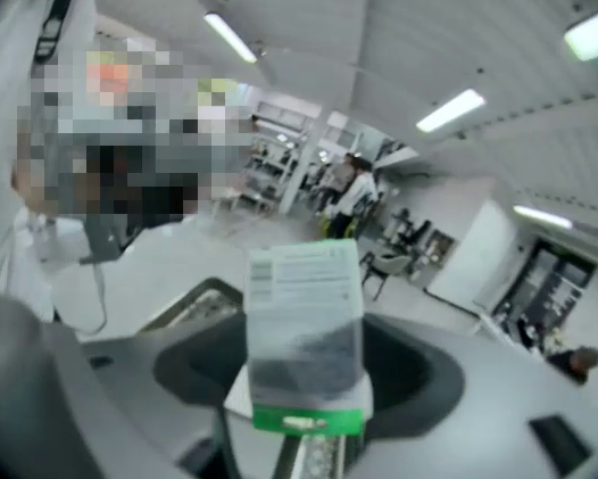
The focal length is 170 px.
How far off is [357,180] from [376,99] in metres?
1.916

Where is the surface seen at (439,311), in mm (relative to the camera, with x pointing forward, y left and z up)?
(2673, -2749, -1438)

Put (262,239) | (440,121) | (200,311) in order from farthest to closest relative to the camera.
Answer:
(262,239) > (440,121) > (200,311)

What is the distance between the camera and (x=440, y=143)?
2.502 meters

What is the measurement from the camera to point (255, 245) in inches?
97.51

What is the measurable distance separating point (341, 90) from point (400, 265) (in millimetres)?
3414

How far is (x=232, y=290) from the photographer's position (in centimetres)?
62.6

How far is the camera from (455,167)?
3.057m

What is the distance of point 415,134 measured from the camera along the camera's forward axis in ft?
9.797

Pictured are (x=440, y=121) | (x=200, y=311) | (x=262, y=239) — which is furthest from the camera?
(x=262, y=239)

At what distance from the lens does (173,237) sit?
1.811 meters

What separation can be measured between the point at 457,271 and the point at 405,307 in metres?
1.792

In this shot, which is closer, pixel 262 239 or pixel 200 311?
pixel 200 311

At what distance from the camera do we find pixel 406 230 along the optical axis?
4.669 meters

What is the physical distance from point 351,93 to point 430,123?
5.150 feet

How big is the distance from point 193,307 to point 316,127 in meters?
4.321

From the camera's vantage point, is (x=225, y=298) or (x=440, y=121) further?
(x=440, y=121)

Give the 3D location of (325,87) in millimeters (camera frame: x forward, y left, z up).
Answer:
(2794, -543, 3153)

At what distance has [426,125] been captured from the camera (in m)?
1.801

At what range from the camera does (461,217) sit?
112.99 inches

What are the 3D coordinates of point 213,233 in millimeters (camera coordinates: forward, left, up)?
(2246, 1196, 74)

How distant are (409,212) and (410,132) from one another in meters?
2.669
